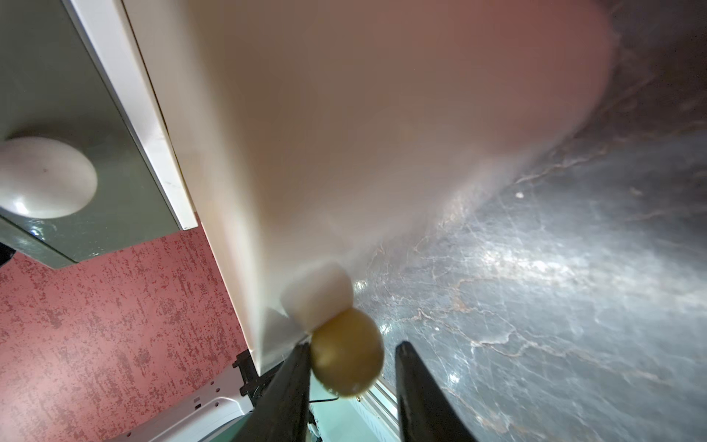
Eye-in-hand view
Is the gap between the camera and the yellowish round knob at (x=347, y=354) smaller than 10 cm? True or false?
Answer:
True.
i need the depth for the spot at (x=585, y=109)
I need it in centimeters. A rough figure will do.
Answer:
9
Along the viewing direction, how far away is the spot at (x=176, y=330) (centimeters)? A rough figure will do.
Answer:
64
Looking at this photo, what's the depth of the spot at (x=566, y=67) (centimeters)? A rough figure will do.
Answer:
9
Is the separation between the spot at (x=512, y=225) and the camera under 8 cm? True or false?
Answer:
False.
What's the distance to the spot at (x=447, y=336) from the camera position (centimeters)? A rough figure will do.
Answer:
20
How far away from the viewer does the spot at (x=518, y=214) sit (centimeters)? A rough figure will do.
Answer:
13
